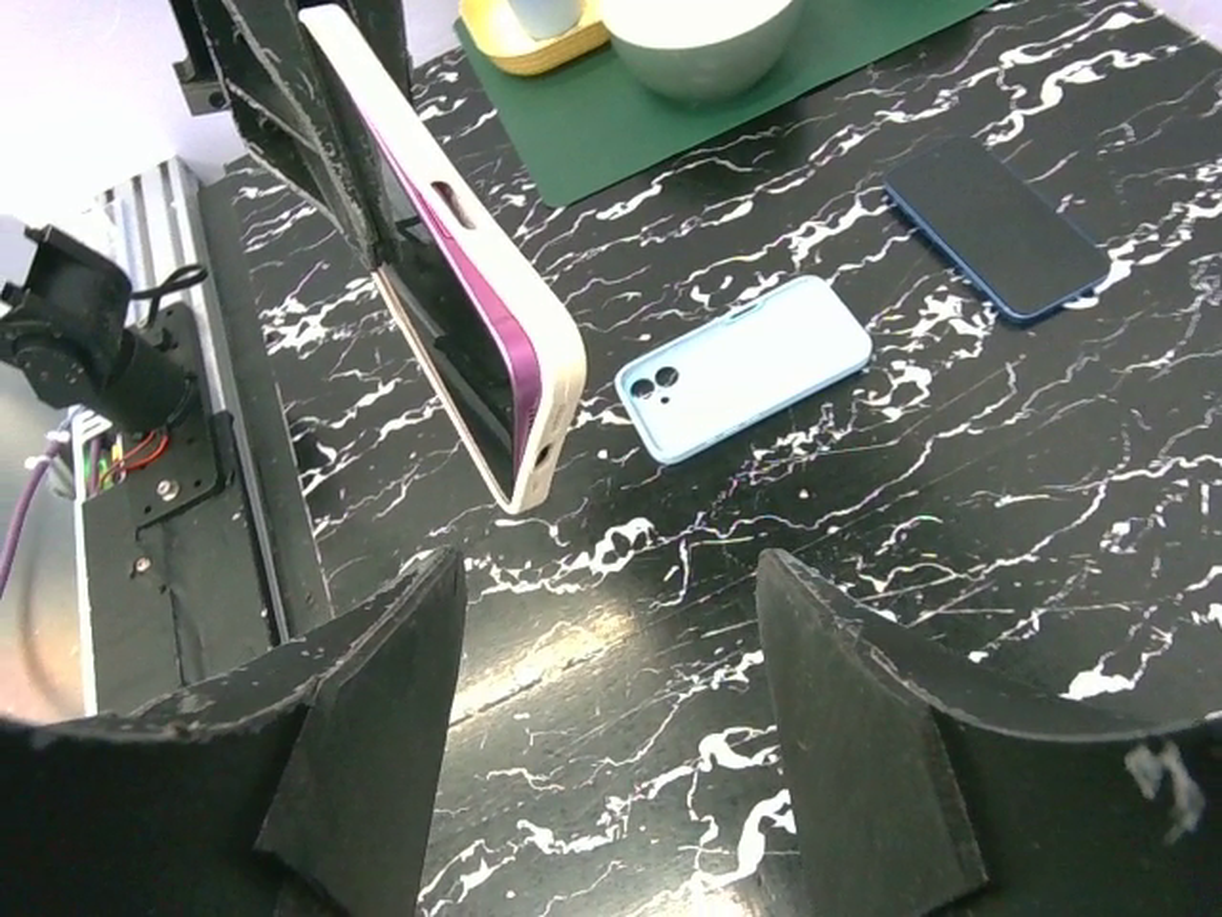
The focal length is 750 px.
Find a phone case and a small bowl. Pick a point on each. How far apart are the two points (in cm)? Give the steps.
Phone case: pixel (736, 371), depth ≈ 47.5 cm
Small bowl: pixel (694, 48), depth ≈ 51.6 cm
Offset across the image ≈ 23.1 cm
Depth offset = 51.6 − 47.5 = 4.1 cm
Distance = √(offset across the image² + depth offset²) = √(23.1² + 4.1²) = 23.5 cm
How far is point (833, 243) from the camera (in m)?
0.508
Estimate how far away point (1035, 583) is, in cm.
38.4
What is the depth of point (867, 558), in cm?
40.8
